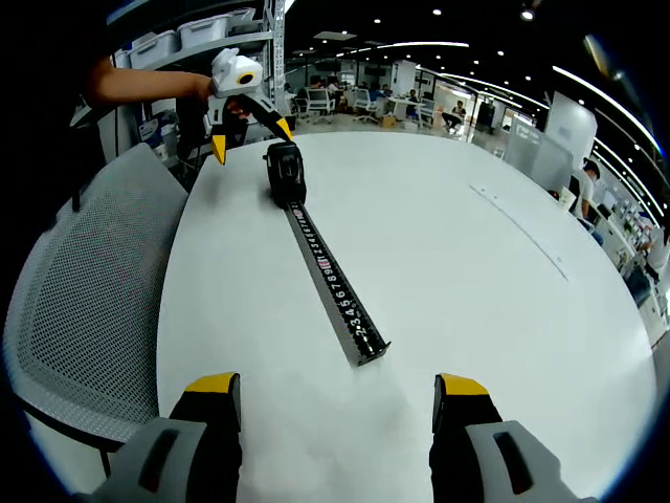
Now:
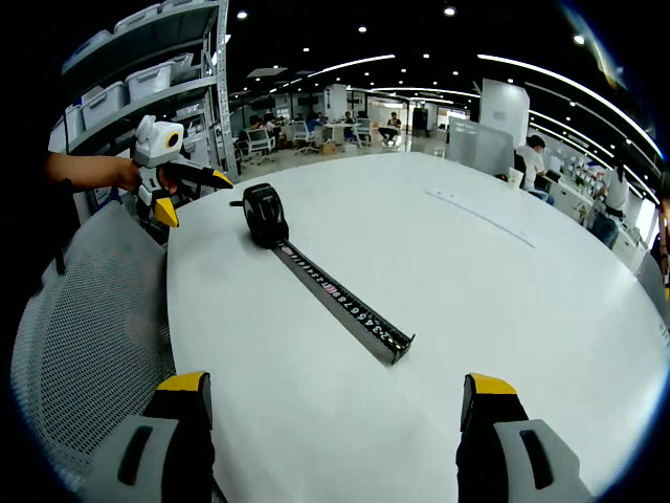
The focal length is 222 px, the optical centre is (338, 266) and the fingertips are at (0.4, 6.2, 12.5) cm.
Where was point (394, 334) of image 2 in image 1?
[371, 333]
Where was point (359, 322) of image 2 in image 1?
[339, 308]
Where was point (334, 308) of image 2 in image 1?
[320, 286]
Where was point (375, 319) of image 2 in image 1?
[357, 309]
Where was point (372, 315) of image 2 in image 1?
[356, 305]
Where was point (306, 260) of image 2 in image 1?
[312, 227]
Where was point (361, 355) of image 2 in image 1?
[332, 346]
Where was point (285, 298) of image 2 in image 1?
[279, 263]
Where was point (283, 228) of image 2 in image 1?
[300, 190]
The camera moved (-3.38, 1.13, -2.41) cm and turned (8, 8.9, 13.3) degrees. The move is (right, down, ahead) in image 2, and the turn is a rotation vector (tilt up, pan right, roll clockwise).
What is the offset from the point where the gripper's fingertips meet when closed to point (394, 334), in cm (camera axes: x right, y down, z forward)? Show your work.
Match in image 1: (371, 333)
Lens distortion: small
Corrected for the turn = (371, 333) rotated by (-8, -8.9, -13.3) degrees = (356, 361)
Disparity in x = 356 - 394 = -38 px
Pixels from centre = 356 - 338 = 18 px
Depth = (focal length * move right - pixels from centre * move ahead) / disparity = (222 * (-3.38) - 18 * (-2.41)) / (-38) = (-750.36 - (-43.38)) / (-38) = -706.98 / (-38) = 18.6 cm
Right of the camera: about 4.9 cm
Down from the camera: about 6.0 cm
Offset = (right, down, depth) - fingertips = (4.9, 6.0, 18.6) - (0.4, 6.2, 12.5) = (4.5, -0.2, 6.1) cm
Is that point where the fingertips would close? no
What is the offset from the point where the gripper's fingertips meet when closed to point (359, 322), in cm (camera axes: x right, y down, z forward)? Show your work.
Match in image 1: (339, 308)
Lens distortion: small
Corrected for the turn = (339, 308) rotated by (-8, -8.9, -13.3) degrees = (318, 344)
Disparity in x = 318 - 359 = -41 px
Pixels from centre = 318 - 338 = -20 px
Depth = (focal length * move right - pixels from centre * move ahead) / disparity = (222 * (-3.38) - (-20) * (-2.41)) / (-41) = (-750.36 - 48.2) / (-41) = -798.56 / (-41) = 19.5 cm
Right of the camera = (x - centre x) * depth / focal length = (359 - 338) * 19.5 / 222 = 1.8 cm
Down from the camera = (y - centre y) * depth / focal length = (322 - 266) * 19.5 / 222 = 4.9 cm
Offset = (right, down, depth) - fingertips = (1.8, 4.9, 19.5) - (0.4, 6.2, 12.5) = (1.4, -1.3, 7.0) cm
Is that point where the fingertips would close? no
